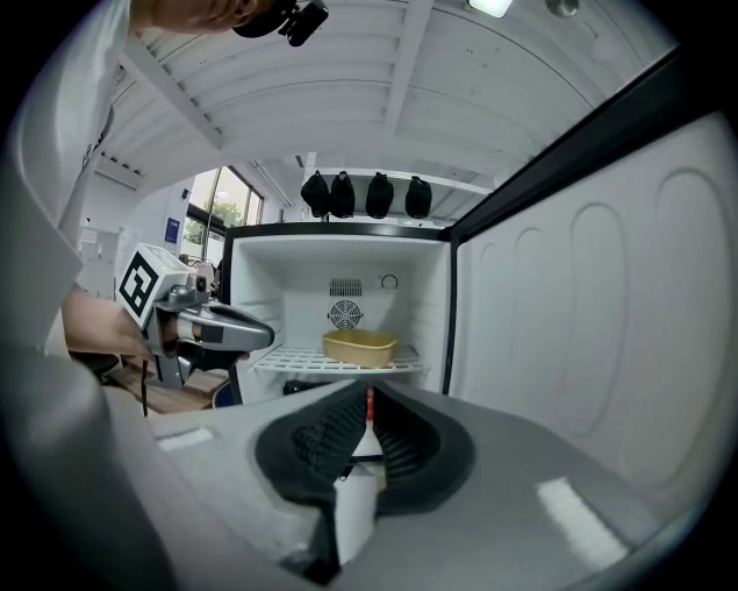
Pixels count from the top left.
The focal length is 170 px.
### Where along the depth axis is the point at (x=409, y=155), counting from the camera?
(A) 158.1 centimetres
(B) 59.2 centimetres
(C) 96.8 centimetres
(A) 158.1 centimetres

### Where along the depth axis is the point at (x=515, y=351), counting from the camera?
(A) 63.5 centimetres
(B) 14.2 centimetres
(C) 30.1 centimetres
(D) 133.9 centimetres
(B) 14.2 centimetres

### Where along the depth axis is the point at (x=492, y=360), counting from the camera?
(A) 17.7 centimetres
(B) 32.9 centimetres
(A) 17.7 centimetres

